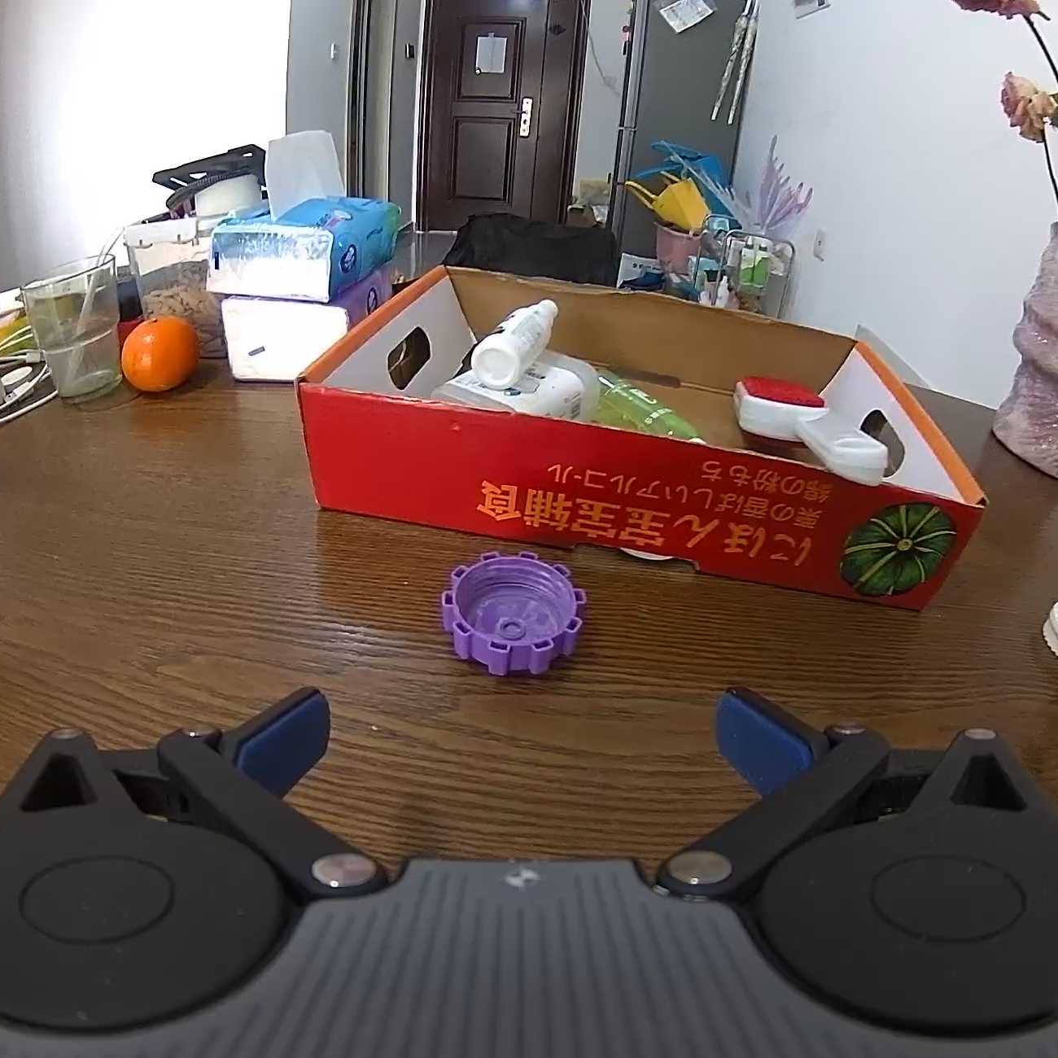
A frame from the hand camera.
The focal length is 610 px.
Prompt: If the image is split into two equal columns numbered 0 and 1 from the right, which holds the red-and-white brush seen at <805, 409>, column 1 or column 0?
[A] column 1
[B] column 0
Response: B

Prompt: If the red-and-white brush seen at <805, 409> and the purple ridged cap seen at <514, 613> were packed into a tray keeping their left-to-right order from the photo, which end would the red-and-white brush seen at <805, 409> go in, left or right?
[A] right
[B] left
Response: A

